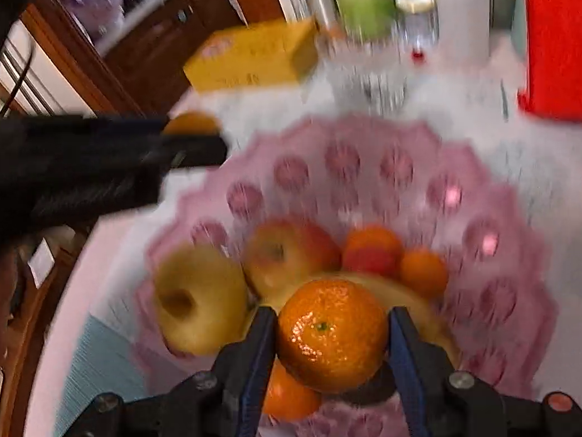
> In comparison to the orange near 331,324, how is the red-blushed apple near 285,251 placed relative to the camera: closer or farther?
Farther
> Suppose the fingers open to 7.6 cm. Is the orange near 331,324 too wide to slip between them? True or false?
False
> The red-blushed apple doesn't move. Which direction in the frame, up or down, does the orange near 331,324 have to travel to reach it?
Up
